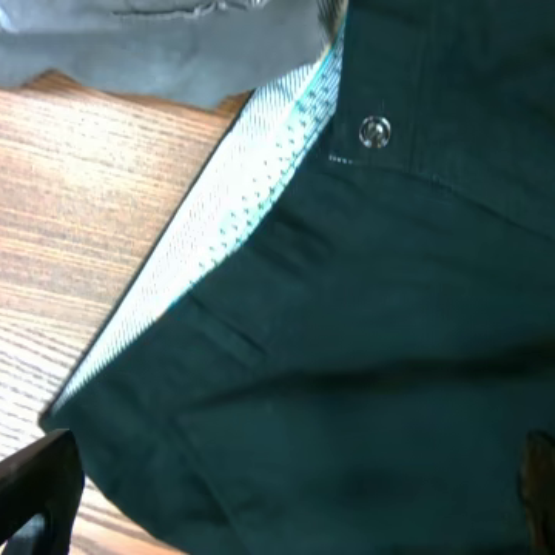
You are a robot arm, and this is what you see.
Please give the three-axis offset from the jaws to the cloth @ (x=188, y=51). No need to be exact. Left 5 cm, then up 7 cm, then forward 16 cm.
